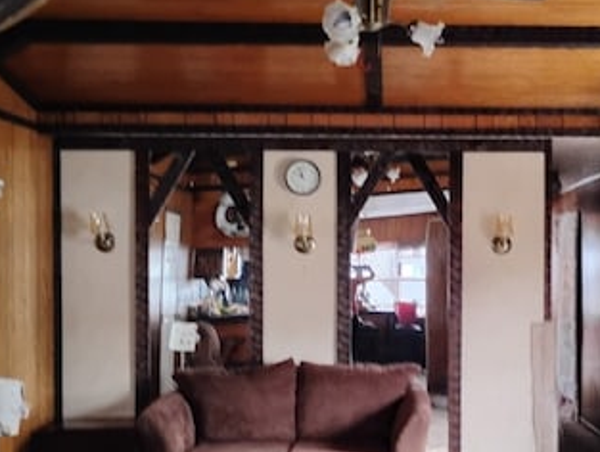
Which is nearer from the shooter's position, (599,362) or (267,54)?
(267,54)

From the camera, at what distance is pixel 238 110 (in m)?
5.85

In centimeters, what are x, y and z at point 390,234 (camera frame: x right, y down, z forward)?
(126, 12, 1142)

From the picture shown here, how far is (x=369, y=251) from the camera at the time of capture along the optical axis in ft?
37.4

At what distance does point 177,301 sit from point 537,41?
17.5ft

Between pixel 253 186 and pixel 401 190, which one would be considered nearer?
pixel 253 186

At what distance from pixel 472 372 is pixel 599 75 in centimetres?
213

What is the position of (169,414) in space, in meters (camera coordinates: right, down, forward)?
(-0.75, 1.11, 4.89)

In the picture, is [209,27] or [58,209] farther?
[58,209]

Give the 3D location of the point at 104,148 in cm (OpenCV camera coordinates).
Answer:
(-132, -52, 596)

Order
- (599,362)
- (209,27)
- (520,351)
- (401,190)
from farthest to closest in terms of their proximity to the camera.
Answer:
1. (401,190)
2. (599,362)
3. (520,351)
4. (209,27)

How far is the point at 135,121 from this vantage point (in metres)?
5.93

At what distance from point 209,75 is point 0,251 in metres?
1.66

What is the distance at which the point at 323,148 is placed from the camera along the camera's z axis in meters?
5.80

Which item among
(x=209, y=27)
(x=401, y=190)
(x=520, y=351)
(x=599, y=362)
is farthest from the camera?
(x=401, y=190)

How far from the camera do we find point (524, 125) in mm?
5588

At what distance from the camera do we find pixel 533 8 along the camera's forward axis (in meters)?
4.28

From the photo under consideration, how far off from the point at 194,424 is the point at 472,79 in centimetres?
281

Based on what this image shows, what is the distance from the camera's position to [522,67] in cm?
510

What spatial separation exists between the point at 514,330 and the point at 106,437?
2792 mm

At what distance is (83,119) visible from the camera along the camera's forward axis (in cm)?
594

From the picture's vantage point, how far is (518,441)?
5.46m

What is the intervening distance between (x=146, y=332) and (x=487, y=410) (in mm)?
2423
